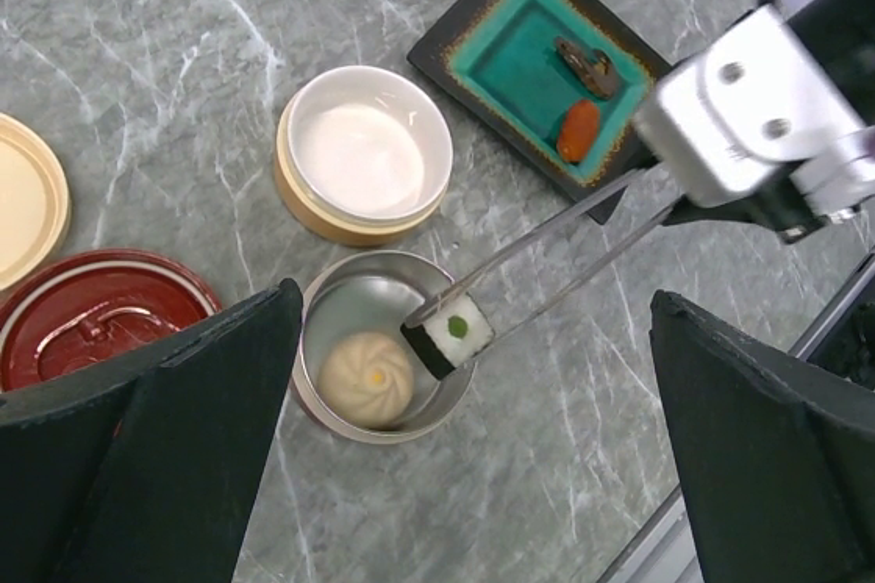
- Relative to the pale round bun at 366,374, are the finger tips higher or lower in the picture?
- Higher
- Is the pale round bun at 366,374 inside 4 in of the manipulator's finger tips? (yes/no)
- No
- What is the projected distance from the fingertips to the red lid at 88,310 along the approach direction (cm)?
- About 9.6 cm
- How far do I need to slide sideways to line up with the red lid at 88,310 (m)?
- Left 0.225 m
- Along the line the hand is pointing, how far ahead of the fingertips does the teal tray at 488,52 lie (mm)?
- About 363 mm
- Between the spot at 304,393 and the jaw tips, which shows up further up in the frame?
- The jaw tips
